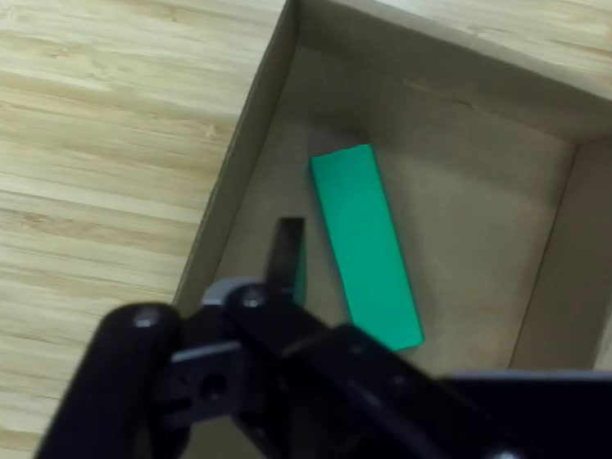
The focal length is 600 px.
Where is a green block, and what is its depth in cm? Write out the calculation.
Location: (369, 249)
Edge pixels: (335, 260), (398, 242)
Size in the image = √((398 - 335)² + (260 - 242)²) = 66 px
True size ≈ 2.8 cm
Distance = focal length × true size / size in the image = 600 × 2.8 / 66 = 25.5 cm
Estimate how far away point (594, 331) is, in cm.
22.3
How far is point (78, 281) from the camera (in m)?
0.264
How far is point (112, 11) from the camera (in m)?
0.273
